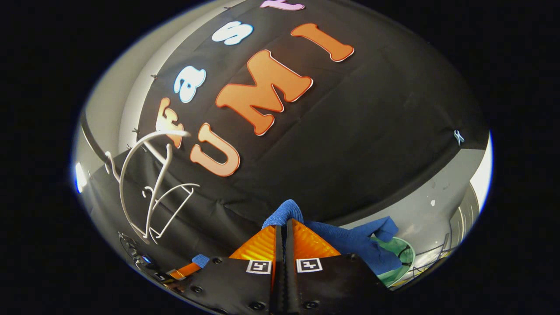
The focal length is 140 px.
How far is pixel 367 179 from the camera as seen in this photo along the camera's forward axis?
72.3 cm

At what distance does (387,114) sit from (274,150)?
62.0cm

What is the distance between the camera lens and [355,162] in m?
0.680

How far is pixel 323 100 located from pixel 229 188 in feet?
2.585

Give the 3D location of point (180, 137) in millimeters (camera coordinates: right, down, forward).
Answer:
(-625, -167, 702)

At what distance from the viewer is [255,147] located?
0.679m

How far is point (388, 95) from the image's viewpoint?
460 mm

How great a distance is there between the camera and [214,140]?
68.1 centimetres

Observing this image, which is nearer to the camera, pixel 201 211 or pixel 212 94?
pixel 212 94

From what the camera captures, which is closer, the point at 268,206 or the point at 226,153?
the point at 226,153

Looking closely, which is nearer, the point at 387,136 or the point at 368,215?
the point at 387,136

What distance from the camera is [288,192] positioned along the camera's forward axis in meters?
0.812

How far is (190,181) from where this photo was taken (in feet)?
2.690

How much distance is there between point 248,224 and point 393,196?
3.696ft

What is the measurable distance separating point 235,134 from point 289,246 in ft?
2.160

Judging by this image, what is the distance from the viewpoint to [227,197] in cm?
86.9

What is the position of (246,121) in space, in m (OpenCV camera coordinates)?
(-0.164, -0.209, 0.627)

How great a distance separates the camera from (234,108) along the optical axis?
0.605 meters

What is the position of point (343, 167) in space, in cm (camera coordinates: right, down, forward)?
(33.6, 4.3, 70.3)

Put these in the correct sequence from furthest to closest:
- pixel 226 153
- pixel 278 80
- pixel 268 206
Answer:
pixel 268 206 → pixel 226 153 → pixel 278 80

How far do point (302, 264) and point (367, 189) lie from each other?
0.886 m

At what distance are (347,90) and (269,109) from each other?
371mm

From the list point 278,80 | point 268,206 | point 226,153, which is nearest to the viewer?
point 278,80
